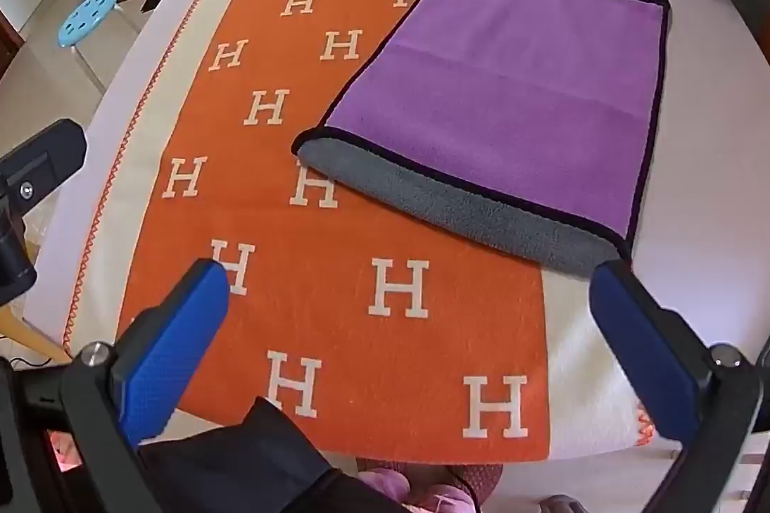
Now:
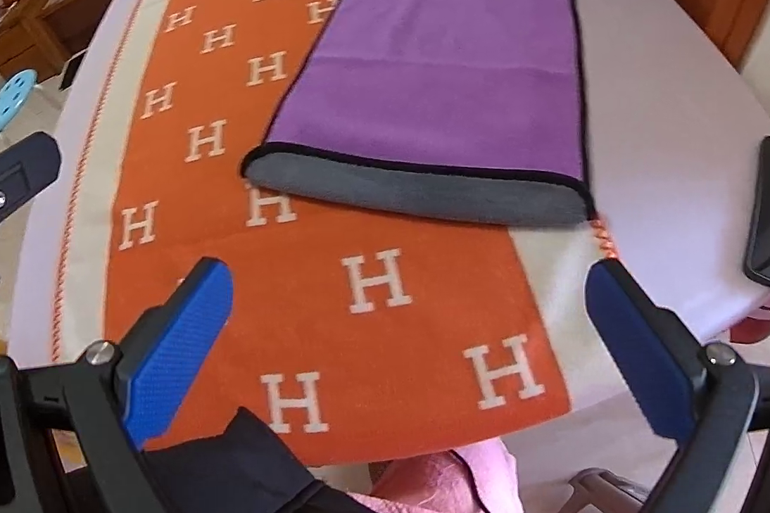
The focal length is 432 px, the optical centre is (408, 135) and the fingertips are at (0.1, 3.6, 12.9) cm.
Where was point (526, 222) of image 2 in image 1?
[559, 266]
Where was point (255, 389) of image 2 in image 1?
[260, 362]
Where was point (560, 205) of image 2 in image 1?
[596, 257]
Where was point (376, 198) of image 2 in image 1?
[420, 206]
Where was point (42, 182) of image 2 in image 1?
[69, 169]
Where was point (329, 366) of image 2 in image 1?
[333, 358]
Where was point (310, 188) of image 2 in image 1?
[357, 181]
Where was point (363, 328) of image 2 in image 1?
[375, 331]
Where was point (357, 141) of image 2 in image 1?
[414, 145]
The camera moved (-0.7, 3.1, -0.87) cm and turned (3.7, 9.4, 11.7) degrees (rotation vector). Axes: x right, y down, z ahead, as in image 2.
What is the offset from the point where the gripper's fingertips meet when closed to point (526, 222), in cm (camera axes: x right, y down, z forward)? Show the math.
Match in image 1: (559, 266)
Lens distortion: too large to triangulate
Depth by eye ≈ 31.9 cm
Right of the camera ≈ 9.1 cm
Down from the camera ≈ 6.7 cm
From the fingertips = (right, down, depth) − fingertips = (9.1, 6.7, 31.9) − (0.1, 3.6, 12.9) = (9.0, 3.1, 19.0) cm
If I closed now, would that point be between the fingertips? no
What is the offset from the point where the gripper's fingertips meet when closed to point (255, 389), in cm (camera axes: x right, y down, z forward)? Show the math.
Match in image 1: (260, 362)
Lens distortion: large, but it has little effect on this depth
Without the rotation = (260, 362) rotated by (-3.7, -9.4, -11.7) degrees = (227, 452)
Shift in y = 452 − 389 = 63 px
Pixels from centre = 452 − 135 = 317 px
Depth = (focal length × move down − pixels from centre × move ahead) / shift = (432 × 3.1 − 317 × (-0.87)) / 63 = (1339.2 − (-275.79)) / 63 = 1614.99 / 63 = 25.6 cm
Right of the camera ≈ -11.0 cm
Down from the camera ≈ 18.2 cm
From the fingertips = (right, down, depth) − fingertips = (-11.0, 18.2, 25.6) − (0.1, 3.6, 12.9) = (-11.1, 14.6, 12.7) cm
If I closed now, would that point be between the fingertips? no
